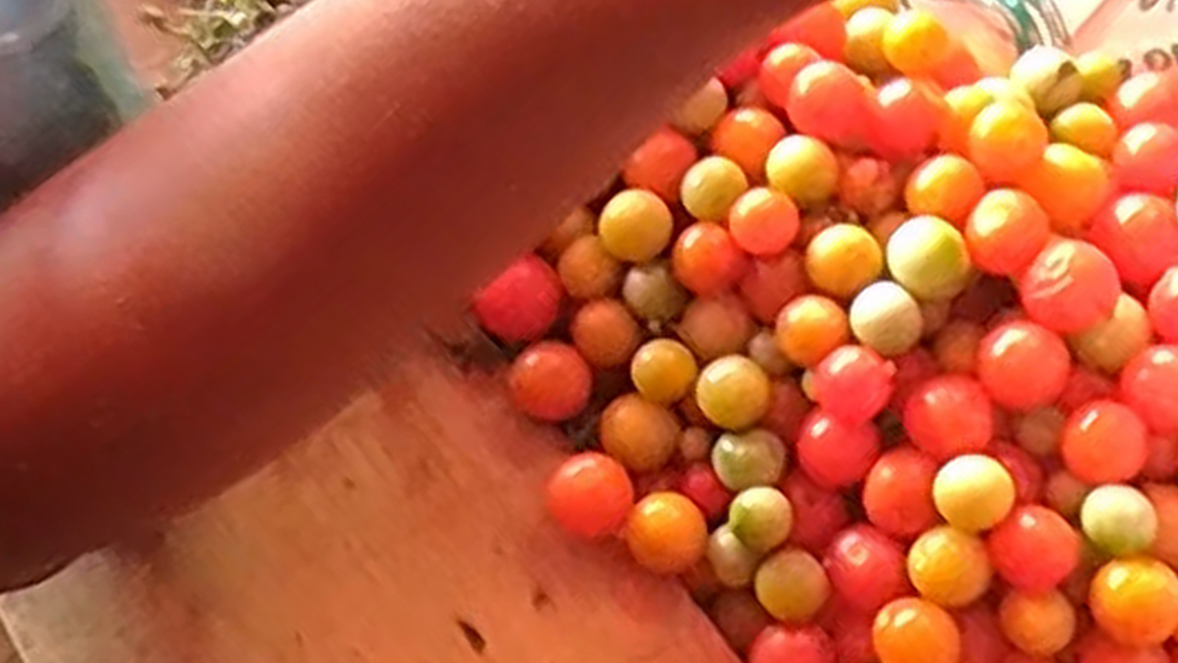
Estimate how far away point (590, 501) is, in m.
0.32
